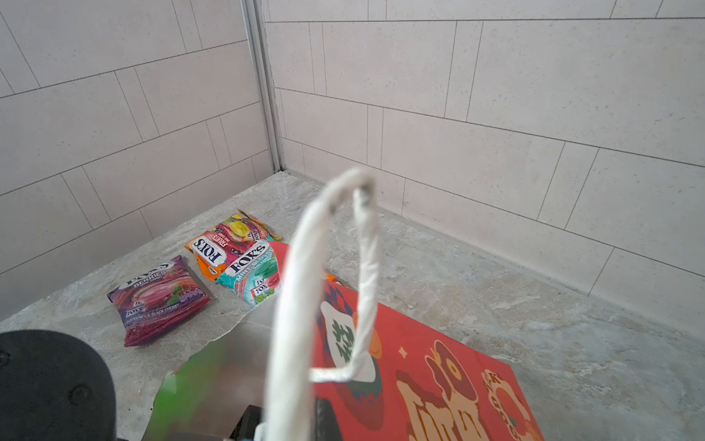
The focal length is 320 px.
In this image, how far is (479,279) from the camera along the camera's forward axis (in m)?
0.548

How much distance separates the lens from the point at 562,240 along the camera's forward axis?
0.539 m

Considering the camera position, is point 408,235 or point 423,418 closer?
point 423,418

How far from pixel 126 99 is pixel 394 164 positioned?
54.8cm

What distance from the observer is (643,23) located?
15.59 inches

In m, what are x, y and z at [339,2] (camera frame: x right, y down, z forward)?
(-0.029, -0.368, 0.604)

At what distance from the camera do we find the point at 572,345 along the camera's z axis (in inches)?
17.94

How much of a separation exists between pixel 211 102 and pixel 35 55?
0.310 m

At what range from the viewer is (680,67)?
0.393 metres

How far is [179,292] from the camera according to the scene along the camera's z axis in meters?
0.489

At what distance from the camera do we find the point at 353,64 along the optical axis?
2.112 feet

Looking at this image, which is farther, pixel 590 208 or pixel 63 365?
pixel 590 208

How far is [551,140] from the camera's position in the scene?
1.617ft

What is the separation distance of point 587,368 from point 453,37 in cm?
45.2

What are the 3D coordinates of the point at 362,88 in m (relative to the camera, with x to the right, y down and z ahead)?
(0.014, -0.240, 0.653)

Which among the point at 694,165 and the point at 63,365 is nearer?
the point at 63,365

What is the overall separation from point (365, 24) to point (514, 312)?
0.504 meters

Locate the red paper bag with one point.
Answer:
[442,375]

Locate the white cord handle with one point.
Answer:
(306, 299)
